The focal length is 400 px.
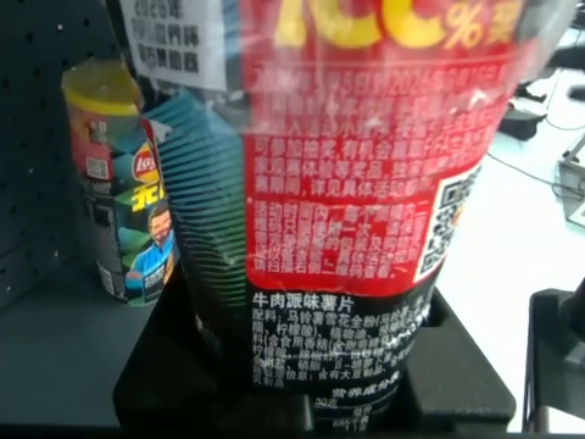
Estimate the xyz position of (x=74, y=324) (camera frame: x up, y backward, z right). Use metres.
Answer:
(-0.090, -0.331, -0.186)

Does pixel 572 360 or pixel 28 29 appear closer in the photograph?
pixel 28 29

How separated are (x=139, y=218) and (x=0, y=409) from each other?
0.17 metres

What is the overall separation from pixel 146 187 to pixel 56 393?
17.0 cm

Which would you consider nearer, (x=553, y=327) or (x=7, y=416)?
(x=7, y=416)

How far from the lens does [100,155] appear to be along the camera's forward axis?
0.821 feet

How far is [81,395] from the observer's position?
290mm

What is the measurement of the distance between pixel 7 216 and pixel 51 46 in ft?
0.43

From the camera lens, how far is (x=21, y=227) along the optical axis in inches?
12.06

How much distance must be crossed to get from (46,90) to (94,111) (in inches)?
3.22

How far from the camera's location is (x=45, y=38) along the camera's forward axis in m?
0.26

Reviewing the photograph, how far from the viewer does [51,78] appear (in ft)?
0.92

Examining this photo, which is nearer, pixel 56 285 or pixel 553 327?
pixel 56 285

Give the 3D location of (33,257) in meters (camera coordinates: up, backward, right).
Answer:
(-0.033, -0.330, -0.223)

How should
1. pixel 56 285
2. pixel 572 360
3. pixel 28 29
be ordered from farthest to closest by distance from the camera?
1. pixel 572 360
2. pixel 56 285
3. pixel 28 29

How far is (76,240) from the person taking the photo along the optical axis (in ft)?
1.21

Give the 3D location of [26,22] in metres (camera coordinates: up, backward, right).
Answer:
(0.127, -0.247, -0.172)

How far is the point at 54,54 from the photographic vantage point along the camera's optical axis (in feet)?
0.90

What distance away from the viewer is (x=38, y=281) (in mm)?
344

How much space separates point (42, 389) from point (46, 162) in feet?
0.57

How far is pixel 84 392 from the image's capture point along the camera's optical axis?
11.55 inches

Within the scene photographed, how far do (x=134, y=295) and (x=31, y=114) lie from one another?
0.539 feet

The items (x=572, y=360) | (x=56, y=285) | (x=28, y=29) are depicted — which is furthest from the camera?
(x=572, y=360)
